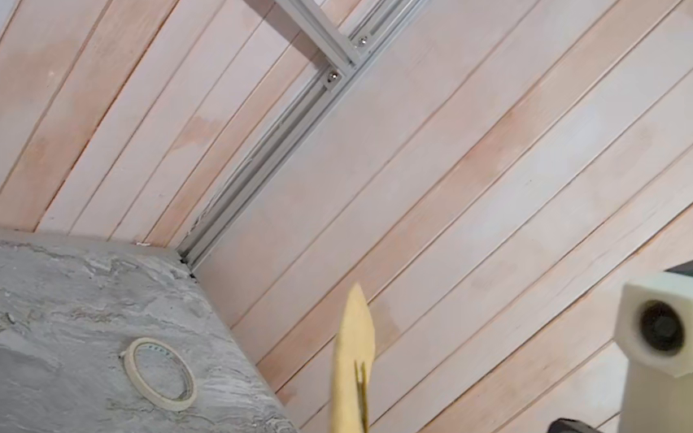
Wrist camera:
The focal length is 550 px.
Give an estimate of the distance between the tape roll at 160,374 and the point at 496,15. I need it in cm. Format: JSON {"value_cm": 60.7}
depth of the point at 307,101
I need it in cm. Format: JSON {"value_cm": 84.3}
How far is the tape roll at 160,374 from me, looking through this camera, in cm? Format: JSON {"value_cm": 59.5}
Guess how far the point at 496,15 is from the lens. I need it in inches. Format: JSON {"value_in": 31.1}
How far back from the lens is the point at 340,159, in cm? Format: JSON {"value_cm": 84.0}
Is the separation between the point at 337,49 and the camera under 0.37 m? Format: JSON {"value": false}
